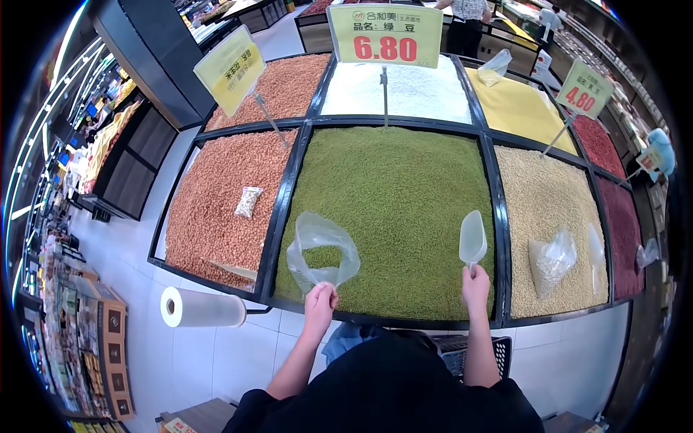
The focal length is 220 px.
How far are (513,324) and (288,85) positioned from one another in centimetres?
148.9

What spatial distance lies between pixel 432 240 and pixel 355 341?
1.299ft

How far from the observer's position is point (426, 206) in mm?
657

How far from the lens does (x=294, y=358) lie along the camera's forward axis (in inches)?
15.93

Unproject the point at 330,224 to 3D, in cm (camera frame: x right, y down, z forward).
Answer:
(-3.4, -0.1, 54.0)

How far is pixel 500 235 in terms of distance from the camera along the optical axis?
0.617 meters

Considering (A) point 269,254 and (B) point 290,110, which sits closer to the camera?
(A) point 269,254

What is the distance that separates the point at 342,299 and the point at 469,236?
0.427 m

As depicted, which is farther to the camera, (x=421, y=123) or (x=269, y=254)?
(x=421, y=123)

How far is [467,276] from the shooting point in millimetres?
511

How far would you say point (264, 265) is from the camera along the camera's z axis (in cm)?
70.6

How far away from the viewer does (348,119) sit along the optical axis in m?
0.893

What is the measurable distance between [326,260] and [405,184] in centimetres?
32.6

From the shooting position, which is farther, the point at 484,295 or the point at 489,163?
the point at 489,163

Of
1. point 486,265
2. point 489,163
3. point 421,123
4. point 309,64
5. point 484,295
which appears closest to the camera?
point 484,295

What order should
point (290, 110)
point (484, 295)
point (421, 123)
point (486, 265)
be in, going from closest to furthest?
1. point (484, 295)
2. point (486, 265)
3. point (421, 123)
4. point (290, 110)

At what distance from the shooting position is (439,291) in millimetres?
613

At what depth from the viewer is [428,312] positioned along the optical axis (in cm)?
60.4

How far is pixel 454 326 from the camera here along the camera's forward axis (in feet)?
1.897

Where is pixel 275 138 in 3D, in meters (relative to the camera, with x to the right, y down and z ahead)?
(-0.316, -0.396, 0.928)

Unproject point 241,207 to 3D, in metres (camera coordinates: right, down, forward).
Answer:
(-0.395, -0.066, 0.786)

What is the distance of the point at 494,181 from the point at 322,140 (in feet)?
2.333

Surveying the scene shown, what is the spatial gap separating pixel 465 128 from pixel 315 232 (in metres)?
0.780
